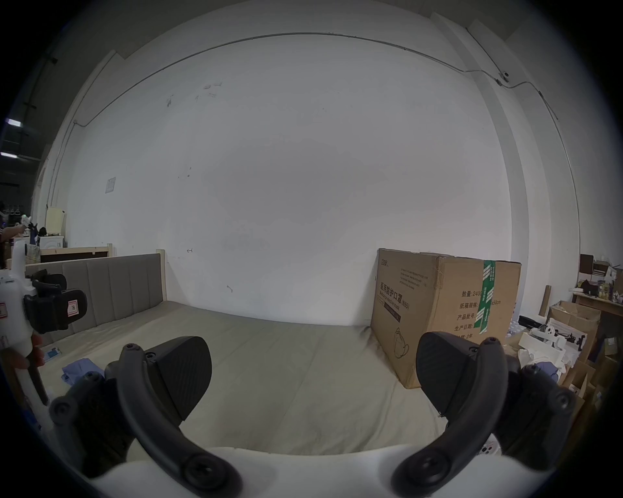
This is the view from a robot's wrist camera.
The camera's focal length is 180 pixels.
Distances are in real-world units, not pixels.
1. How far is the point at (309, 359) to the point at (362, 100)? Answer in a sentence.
The point at (362, 100) lies at a distance from the point at (309, 359) of about 165.7cm.
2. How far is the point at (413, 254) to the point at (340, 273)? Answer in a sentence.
The point at (340, 273) lies at a distance from the point at (413, 254) of about 51.3cm.
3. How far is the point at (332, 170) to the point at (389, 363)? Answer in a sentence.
The point at (389, 363) lies at a distance from the point at (332, 170) of about 109.1cm.
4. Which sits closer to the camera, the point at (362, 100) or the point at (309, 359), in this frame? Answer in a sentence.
Between the point at (362, 100) and the point at (309, 359), the lens is nearest to the point at (309, 359).
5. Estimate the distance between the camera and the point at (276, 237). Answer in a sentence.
Seen from the camera, the point at (276, 237) lies at a depth of 109.5cm.
